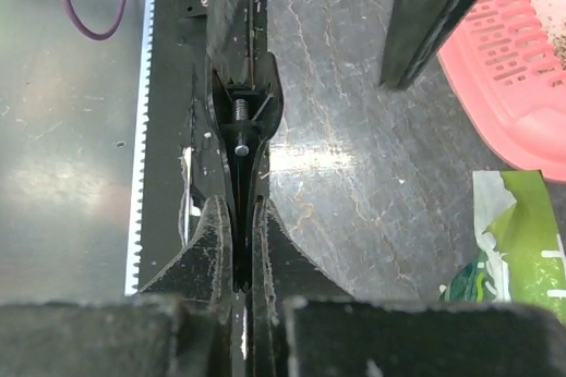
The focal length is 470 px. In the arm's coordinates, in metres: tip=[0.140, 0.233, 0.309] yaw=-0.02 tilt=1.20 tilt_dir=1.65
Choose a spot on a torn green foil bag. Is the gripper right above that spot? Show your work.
Torn green foil bag: at (517, 271)
Where the gripper would land: (244, 209)
Gap right in the image ≈ 0.104 m
Gap up in the image ≈ -0.015 m
Image right, in the arm's axes = (cos(yaw), sin(yaw)) = (cos(-0.02), sin(-0.02)) = (1.000, -0.020)
Image up, in the arm's axes = (-sin(yaw), cos(yaw)) = (0.020, 1.000)
Move = gap right × image right + gap up × image up = 0.104 × (1.000, -0.020) + (-0.015) × (0.020, 1.000) = (0.104, -0.017) m
New position = tip + move = (0.140, 0.233) + (0.104, -0.017) = (0.244, 0.216) m
Length of the move = √(0.104² + (-0.017)²) = 0.105 m
Lined up (within 0.02 m)? 0.105 ≥ 0.02, so no
